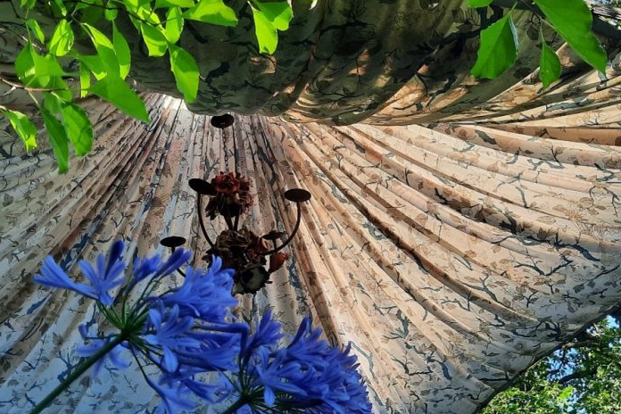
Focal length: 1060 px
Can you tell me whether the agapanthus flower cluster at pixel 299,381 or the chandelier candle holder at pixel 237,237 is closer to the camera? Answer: The agapanthus flower cluster is nearer the lens.
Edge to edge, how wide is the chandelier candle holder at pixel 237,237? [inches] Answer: 19.2 inches or so.
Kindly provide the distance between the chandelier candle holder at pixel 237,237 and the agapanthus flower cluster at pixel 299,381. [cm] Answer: That's roughly 224.2 centimetres.
